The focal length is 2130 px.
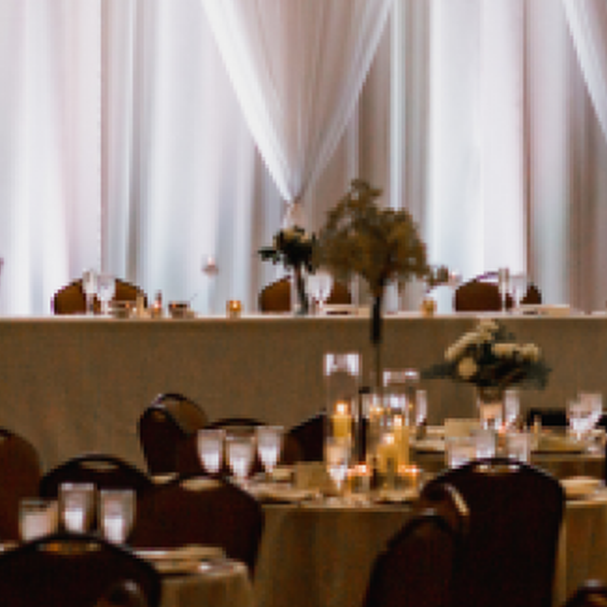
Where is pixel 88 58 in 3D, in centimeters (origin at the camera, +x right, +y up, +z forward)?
(-126, 144, 1265)

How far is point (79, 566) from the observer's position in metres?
4.41

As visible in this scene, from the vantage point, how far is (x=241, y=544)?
5.45 m

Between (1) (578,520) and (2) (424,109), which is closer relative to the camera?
(1) (578,520)

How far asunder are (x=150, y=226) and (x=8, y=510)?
6022mm

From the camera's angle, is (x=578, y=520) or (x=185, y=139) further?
(x=185, y=139)

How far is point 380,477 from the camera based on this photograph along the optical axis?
6391 mm

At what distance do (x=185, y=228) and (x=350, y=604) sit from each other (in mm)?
6989

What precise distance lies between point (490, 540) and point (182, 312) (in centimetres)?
433

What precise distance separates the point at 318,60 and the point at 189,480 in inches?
280

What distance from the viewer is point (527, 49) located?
12869 mm

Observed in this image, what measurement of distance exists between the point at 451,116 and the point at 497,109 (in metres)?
0.29

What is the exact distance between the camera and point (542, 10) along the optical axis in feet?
42.2

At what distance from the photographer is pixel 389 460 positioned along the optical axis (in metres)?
6.37

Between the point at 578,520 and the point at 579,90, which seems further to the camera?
the point at 579,90

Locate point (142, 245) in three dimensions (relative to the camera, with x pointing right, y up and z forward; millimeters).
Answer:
(-942, 343, 12655)

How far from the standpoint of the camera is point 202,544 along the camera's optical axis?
547 cm

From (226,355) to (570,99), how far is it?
428 cm

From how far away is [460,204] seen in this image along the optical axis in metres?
12.8

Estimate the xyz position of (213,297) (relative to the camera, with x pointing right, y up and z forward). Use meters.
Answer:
(-0.52, 0.03, 12.58)

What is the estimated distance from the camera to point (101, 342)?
934cm
